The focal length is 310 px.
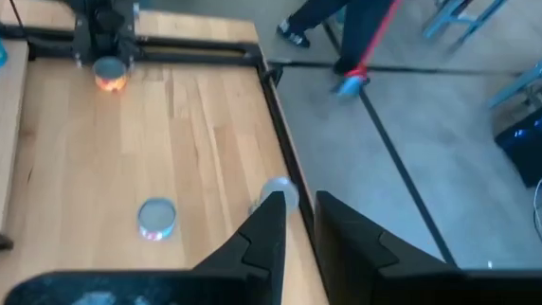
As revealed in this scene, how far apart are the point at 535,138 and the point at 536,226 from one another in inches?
25.13

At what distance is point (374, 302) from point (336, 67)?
7.965ft

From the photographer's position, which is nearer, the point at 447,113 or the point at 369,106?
the point at 369,106

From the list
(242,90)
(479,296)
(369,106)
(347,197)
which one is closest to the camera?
(479,296)

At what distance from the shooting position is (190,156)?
0.635 meters

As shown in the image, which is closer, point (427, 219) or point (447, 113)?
point (427, 219)

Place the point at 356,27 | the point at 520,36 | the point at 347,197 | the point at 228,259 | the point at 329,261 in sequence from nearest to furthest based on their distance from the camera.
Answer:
the point at 228,259, the point at 329,261, the point at 347,197, the point at 356,27, the point at 520,36

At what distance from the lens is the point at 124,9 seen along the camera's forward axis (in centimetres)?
74.3

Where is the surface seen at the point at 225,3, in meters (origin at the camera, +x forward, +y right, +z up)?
(2.404, -0.360, 1.166)

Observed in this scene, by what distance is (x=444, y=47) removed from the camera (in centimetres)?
312.8

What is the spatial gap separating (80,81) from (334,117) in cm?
167.1

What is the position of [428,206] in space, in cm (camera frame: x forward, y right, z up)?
(193.2, 99.1, -33.6)

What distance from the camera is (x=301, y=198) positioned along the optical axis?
655 mm

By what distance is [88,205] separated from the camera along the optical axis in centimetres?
52.5

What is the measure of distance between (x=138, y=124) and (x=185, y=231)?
0.250m

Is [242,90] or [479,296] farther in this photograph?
[242,90]

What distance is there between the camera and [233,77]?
2.610 feet

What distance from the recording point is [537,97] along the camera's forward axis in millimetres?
2610

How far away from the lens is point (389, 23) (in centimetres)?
306.0

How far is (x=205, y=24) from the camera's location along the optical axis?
87.2cm

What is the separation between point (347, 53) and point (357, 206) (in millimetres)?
1115

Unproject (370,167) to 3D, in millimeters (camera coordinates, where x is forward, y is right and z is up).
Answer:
(1953, 632, -93)

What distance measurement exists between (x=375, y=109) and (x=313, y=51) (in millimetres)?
661
